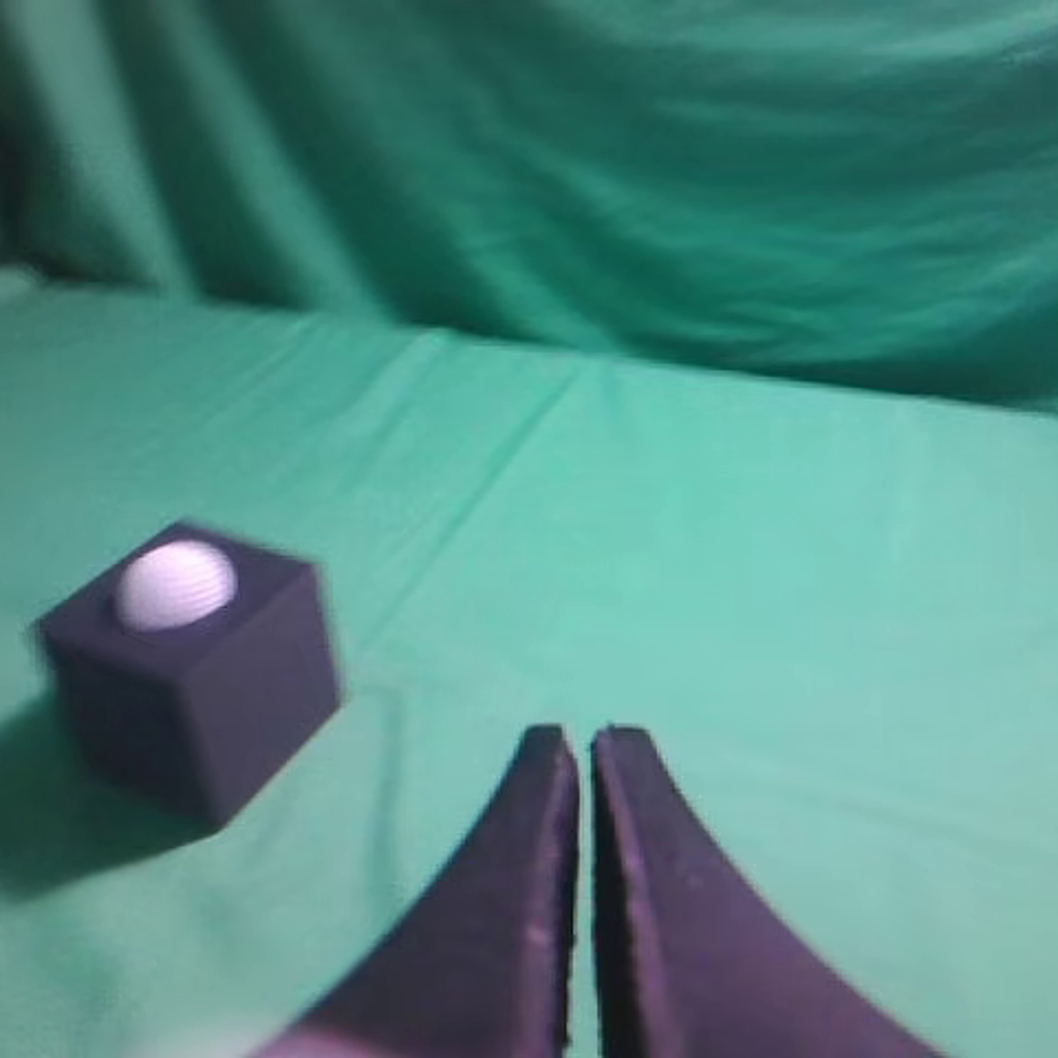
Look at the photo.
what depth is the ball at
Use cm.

About 43.1cm

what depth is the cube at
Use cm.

About 40.6cm

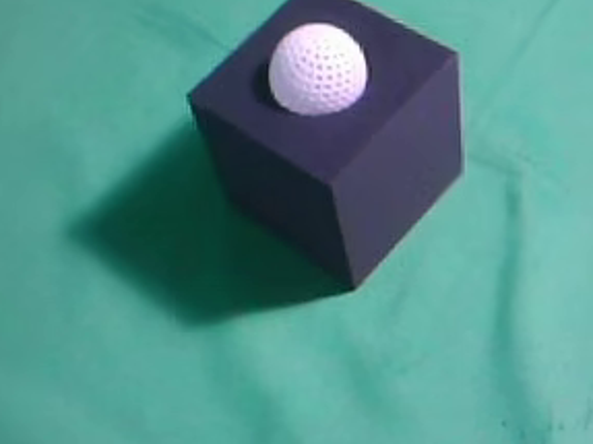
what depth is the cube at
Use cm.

About 39.5cm

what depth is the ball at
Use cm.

About 40.3cm

